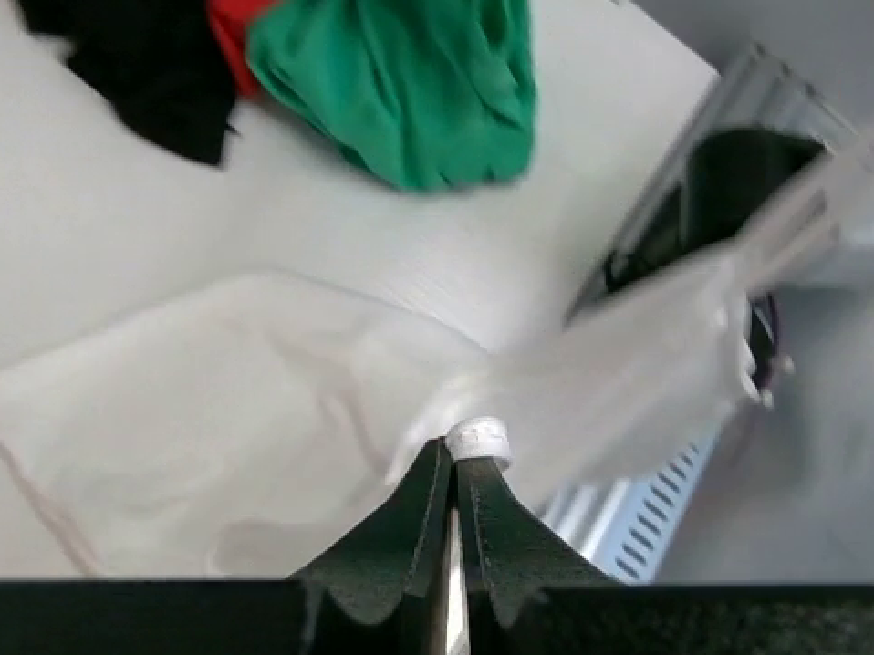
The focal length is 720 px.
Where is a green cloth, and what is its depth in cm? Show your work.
Pixel: (398, 55)
Endpoints: (247, 57), (530, 57)
Size in the image = 530 - 247 = 283 px
Physical size: about 17.3 cm
Distance = focal length * physical size / size in the image = 720 * 17.3 / 283 = 44.0 cm
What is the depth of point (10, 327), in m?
0.368
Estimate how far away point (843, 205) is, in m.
0.375
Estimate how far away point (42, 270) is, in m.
0.383
